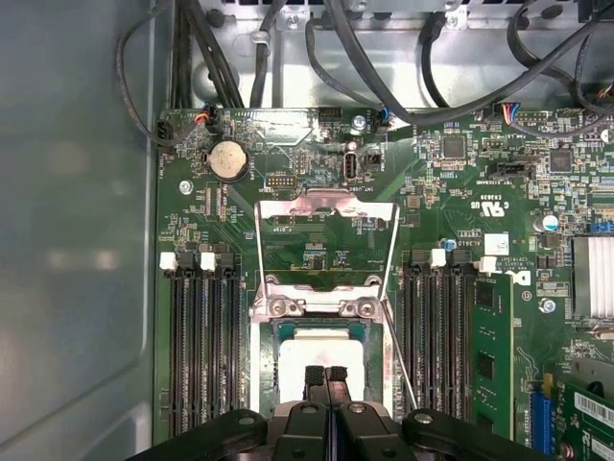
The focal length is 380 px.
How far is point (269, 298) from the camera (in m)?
0.200
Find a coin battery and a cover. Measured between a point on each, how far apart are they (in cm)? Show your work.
Coin battery: at (229, 161), depth ≈ 20.2 cm
Cover: at (326, 206), depth ≈ 19.9 cm
Gap in the image plane ≈ 5.6 cm
Depth gap = 20.2 − 19.9 = 0.3 cm
Total distance = √(gap in the image plane² + depth gap²) = √(5.6² + 0.3²) = 5.6 cm
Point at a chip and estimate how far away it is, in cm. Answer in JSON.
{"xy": [293, 357], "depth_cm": 19.5}
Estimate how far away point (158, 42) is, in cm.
21.1
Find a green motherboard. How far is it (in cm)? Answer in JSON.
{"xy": [432, 192], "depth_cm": 20.6}
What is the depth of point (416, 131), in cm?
20.7
